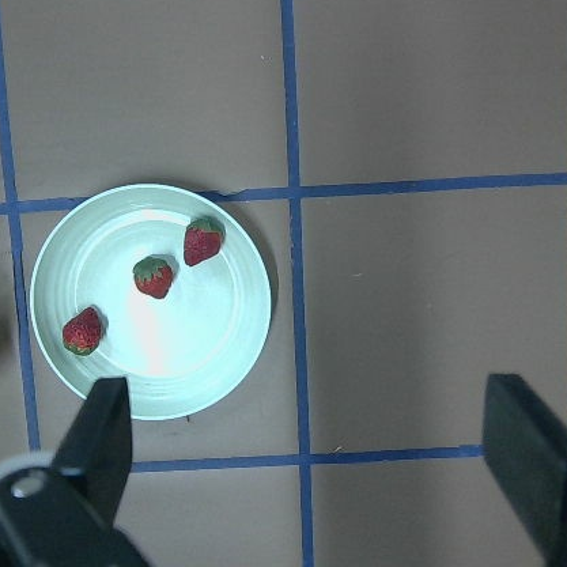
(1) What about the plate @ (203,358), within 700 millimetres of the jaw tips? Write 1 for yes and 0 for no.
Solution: 1
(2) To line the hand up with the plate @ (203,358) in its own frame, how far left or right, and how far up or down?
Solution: 69 millimetres to the left and 142 millimetres down
